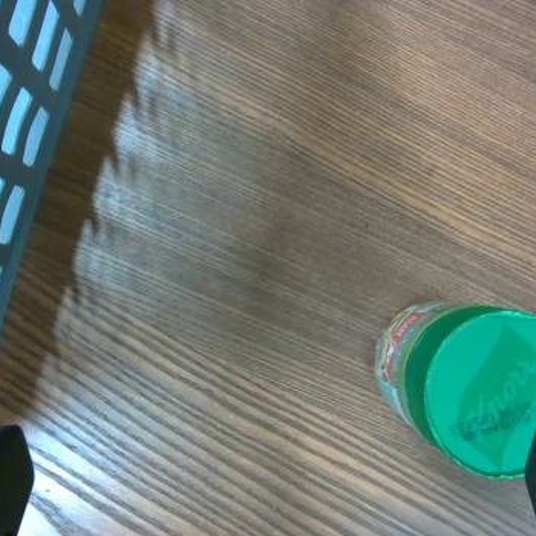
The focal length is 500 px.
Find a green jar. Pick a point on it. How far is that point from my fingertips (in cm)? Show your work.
Where the fingertips would meet: pixel (276, 453), depth ≈ 9.5 cm
Green jar: pixel (480, 369), depth ≈ 19.1 cm
Forward = object depth − fingertip depth = 19.1 − 9.5 = 9.6 cm
Right of the fingertips ≈ 7.8 cm
Down from the fingertips ≈ 0.2 cm
Total distance = √(forward² + right² + down²) = √(9.6² + 7.8² + 0.2²) = 12.4 cm
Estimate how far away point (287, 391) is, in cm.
27.3
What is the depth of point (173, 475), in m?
0.270
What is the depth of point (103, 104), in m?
0.273
